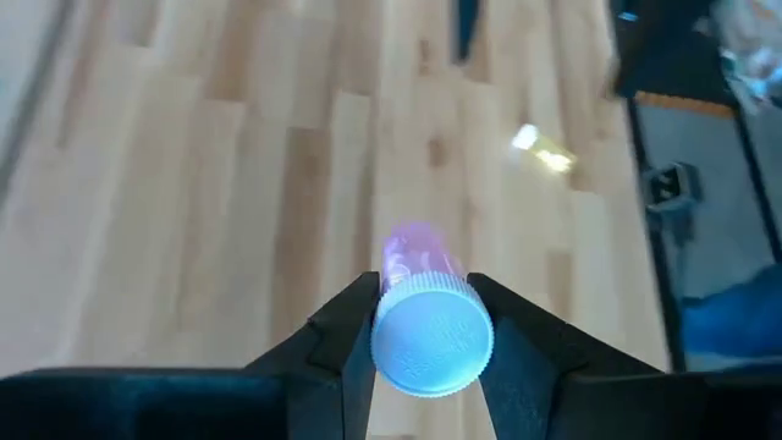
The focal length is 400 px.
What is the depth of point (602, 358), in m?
0.062
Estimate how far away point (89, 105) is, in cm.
34.2
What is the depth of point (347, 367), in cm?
6.1
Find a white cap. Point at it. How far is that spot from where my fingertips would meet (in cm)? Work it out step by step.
Where the fingertips would meet: pixel (430, 292), depth ~ 11.0 cm
White cap: pixel (433, 331), depth ~ 7.8 cm
Ahead = object depth - fingertip depth = 7.8 - 11.0 = -3.2 cm
Right of the fingertips ~ -0.2 cm
Down from the fingertips ~ 0.2 cm
Total distance = sqrt(ahead**2 + right**2 + down**2) = sqrt((-3.2)**2 + (-0.2)**2 + 0.2**2) = 3.2 cm
